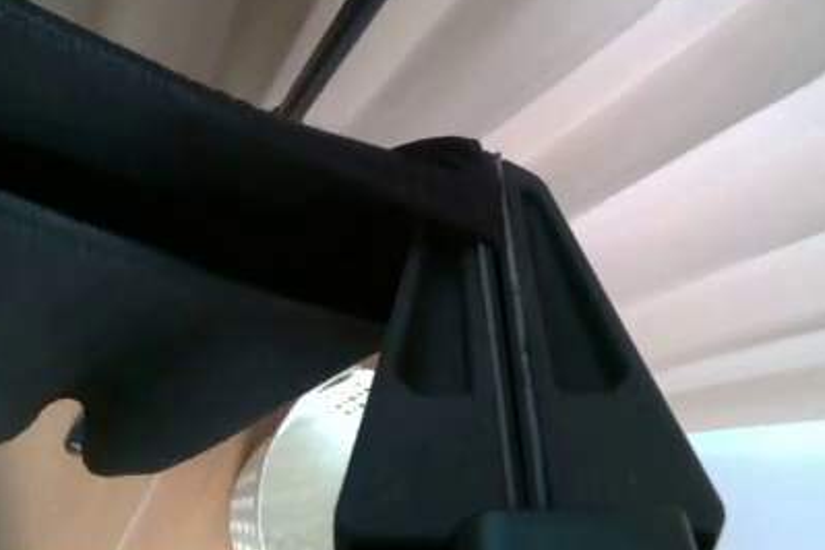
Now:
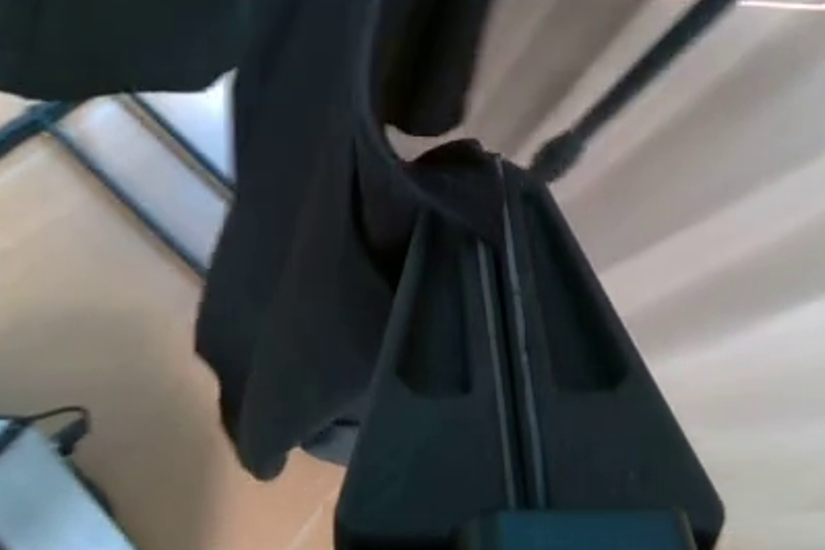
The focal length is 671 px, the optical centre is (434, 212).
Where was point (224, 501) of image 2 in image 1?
[23, 537]
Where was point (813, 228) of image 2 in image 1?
[569, 142]
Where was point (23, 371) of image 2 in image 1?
out of view
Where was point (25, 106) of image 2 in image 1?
out of view
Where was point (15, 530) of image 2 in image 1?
out of view
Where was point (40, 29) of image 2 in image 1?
out of view
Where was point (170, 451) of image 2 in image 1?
out of view
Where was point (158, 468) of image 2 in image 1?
out of view
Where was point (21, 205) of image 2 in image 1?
out of view
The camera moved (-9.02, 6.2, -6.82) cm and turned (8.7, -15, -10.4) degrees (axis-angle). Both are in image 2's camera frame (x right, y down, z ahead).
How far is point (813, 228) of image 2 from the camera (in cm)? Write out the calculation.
In image 1: (569, 142)
Lens distortion: small
Corrected for the turn = (569, 142) rotated by (-8.7, 15, 10.4) degrees = (768, 287)
Parallax in y = 287 − 228 = 59 px
Pixels from centre = 287 − 212 = 75 px
Depth = (focal length × move down − pixels from centre × move ahead) ÷ parallax = (671 × 6.2 − 75 × (-6.82)) ÷ 59 = (4160.2 − (-511.5)) ÷ 59 = 4671.7 ÷ 59 = 79.2 cm
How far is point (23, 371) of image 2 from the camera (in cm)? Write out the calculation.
In image 1: out of view, so can't triangulate
Depth by eye ≈ 111.6 cm
